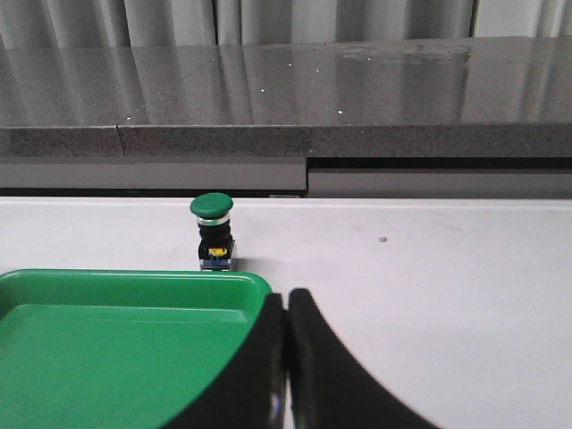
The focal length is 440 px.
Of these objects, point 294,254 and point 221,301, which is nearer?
point 221,301

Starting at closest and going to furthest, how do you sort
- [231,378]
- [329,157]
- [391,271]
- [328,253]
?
[231,378]
[391,271]
[328,253]
[329,157]

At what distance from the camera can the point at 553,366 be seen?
315 mm

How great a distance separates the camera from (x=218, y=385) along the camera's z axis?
73 millimetres

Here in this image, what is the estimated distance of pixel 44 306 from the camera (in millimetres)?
393

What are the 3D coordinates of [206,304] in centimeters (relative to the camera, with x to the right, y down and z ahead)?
(-6.6, 8.6, 38.0)

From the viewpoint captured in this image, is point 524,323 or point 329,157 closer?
point 524,323

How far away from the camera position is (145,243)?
0.481 metres

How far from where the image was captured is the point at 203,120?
1.766ft

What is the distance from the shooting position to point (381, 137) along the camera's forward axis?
0.498 meters

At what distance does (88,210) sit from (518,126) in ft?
1.670

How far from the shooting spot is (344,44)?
0.971 m

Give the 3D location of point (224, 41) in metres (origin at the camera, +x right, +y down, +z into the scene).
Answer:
(-0.134, -0.373, 1.014)

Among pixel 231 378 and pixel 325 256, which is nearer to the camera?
pixel 231 378

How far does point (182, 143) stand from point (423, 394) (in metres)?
0.372

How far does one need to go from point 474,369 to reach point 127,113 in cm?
48.6

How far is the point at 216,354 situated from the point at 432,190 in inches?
13.32

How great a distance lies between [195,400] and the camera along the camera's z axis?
0.069 m

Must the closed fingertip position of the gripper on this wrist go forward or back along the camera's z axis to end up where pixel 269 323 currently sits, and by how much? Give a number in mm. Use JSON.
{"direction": "back", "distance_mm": 23}

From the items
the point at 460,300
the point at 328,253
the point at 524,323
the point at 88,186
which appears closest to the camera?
the point at 524,323

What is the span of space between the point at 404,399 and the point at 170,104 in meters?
0.470

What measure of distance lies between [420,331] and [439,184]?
0.785ft

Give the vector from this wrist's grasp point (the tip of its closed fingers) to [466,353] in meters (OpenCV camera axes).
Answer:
(0.133, 0.079, 0.213)

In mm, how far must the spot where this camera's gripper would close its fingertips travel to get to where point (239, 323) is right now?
261

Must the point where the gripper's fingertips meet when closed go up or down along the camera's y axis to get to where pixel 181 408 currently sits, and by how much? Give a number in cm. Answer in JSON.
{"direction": "down", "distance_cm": 10.4}

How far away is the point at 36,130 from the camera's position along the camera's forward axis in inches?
21.10

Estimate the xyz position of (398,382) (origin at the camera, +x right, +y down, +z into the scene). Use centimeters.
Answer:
(8.0, 12.4, 30.9)
